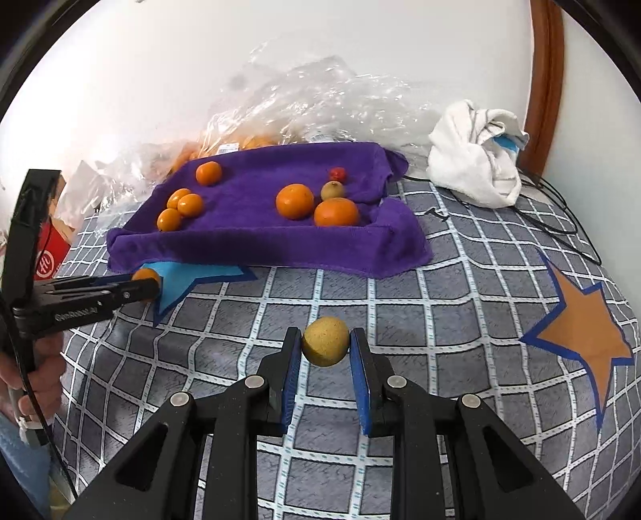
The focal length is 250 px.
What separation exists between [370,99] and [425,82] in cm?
13.0

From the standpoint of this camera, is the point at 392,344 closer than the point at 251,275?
Yes

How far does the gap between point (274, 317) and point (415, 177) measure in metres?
0.26

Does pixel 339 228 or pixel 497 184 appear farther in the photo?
pixel 497 184

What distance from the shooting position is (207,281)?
21.4cm

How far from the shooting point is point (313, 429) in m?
0.12

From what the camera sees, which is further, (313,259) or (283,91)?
(283,91)

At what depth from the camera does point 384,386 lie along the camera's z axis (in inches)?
2.95

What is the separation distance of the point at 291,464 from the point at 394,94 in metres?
0.50

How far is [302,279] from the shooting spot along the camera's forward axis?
20.5cm

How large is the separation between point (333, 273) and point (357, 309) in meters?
0.04

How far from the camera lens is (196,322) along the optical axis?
18.4 cm

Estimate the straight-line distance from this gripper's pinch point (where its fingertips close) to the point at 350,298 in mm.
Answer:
62

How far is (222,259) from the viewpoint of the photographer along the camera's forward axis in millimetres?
220

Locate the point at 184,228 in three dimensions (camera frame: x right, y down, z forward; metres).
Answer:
(-0.177, -0.055, 0.268)

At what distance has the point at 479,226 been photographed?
0.23 m

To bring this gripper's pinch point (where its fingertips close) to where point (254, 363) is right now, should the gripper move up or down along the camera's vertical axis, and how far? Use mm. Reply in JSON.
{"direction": "down", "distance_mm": 27}

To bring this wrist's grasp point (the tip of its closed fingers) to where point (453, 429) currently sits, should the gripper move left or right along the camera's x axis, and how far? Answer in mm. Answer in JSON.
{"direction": "right", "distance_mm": 40}

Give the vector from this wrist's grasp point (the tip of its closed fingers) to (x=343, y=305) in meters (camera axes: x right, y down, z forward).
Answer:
(0.012, -0.012, 0.054)

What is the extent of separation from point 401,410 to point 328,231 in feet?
0.48

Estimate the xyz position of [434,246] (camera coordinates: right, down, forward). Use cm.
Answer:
(10.2, -2.4, 21.4)

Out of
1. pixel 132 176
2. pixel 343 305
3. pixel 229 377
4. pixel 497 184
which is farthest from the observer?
pixel 132 176

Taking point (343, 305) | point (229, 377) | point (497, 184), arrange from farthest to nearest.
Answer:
1. point (497, 184)
2. point (343, 305)
3. point (229, 377)

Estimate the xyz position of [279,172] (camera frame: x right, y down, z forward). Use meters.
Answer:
(-0.068, -0.148, 0.337)

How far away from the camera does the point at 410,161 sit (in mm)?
338

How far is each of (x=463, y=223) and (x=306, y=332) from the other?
21.3 cm

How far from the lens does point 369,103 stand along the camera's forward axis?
1.150ft
